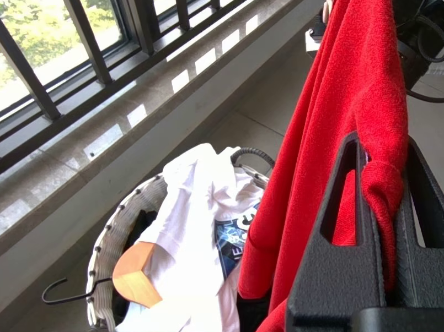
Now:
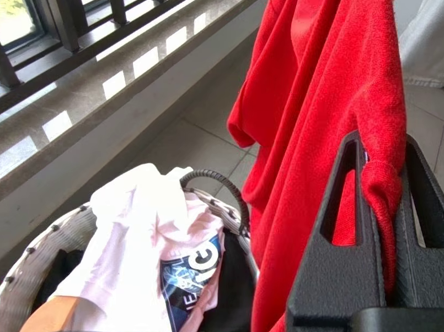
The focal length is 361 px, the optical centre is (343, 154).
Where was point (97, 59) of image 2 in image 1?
[167, 60]
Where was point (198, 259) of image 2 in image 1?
[244, 221]
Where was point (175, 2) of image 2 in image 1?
[229, 8]
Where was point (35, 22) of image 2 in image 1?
[121, 32]
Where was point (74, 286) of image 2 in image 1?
[151, 236]
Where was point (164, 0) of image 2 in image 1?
[220, 8]
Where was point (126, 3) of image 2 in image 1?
[190, 11]
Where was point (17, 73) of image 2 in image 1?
[110, 73]
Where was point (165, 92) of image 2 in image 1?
[221, 86]
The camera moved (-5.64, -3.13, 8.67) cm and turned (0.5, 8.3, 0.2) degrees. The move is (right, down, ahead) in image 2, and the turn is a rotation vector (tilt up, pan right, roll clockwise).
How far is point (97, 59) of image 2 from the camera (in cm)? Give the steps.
In image 1: (167, 60)
Lens distortion: small
Corrected for the turn = (167, 60) rotated by (-0.5, -8.3, -0.2) degrees = (97, 56)
Parallax in y = 56 - 59 = -3 px, too small to triangulate
Depth ≈ 81.5 cm
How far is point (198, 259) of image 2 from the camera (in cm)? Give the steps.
In image 1: (244, 221)
Lens distortion: small
Corrected for the turn = (244, 221) rotated by (-0.5, -8.3, -0.2) degrees = (185, 228)
Parallax in y = 228 - 259 = -31 px
Pixels from centre = 228 - 154 = 74 px
Depth = (focal length * move down - pixels from centre * move ahead) / parallax = (361 * (-3.13) - 74 * 8.67) / (-31) = (-1129.93 - 641.58) / (-31) = -1771.51 / (-31) = 57.1 cm
